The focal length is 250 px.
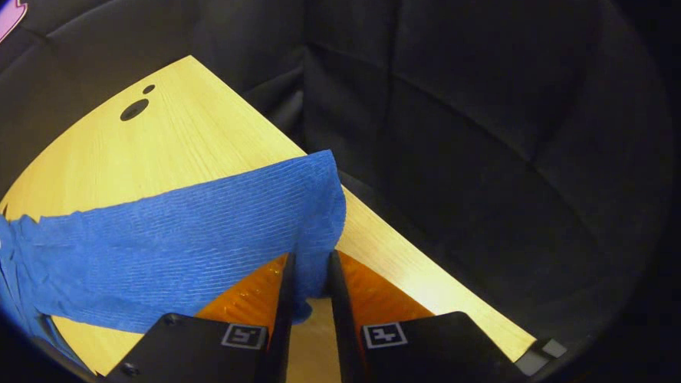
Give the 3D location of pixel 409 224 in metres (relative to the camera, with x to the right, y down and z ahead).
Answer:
(0.177, 0.096, 0.603)

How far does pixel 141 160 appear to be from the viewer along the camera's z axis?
0.634ft

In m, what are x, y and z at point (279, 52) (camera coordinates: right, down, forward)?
(-0.139, -0.383, 0.493)

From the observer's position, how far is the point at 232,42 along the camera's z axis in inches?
15.70

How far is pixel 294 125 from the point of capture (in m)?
0.73

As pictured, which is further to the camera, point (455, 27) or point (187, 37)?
point (187, 37)

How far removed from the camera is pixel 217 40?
372 millimetres

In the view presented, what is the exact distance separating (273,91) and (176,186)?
0.50 meters

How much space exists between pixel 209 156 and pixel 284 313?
170mm

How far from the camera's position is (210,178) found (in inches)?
7.05

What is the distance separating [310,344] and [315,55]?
602 mm

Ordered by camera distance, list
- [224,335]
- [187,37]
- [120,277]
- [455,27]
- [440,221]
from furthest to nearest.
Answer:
1. [440,221]
2. [187,37]
3. [455,27]
4. [120,277]
5. [224,335]

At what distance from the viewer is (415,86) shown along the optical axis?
38.0 centimetres

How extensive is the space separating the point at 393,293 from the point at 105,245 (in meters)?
0.22

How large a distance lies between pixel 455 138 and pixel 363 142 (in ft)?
0.77

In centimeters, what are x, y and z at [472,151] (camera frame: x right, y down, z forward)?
(23.0, -7.0, 37.3)

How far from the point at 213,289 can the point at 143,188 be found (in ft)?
0.44

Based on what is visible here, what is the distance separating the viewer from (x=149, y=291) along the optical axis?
4.51 inches

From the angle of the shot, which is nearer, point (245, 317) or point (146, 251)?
point (245, 317)

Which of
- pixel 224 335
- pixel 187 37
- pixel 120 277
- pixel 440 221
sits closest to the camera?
pixel 224 335

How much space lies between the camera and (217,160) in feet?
0.62

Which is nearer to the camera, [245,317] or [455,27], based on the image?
[245,317]

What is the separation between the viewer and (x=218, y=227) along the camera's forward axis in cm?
15.1
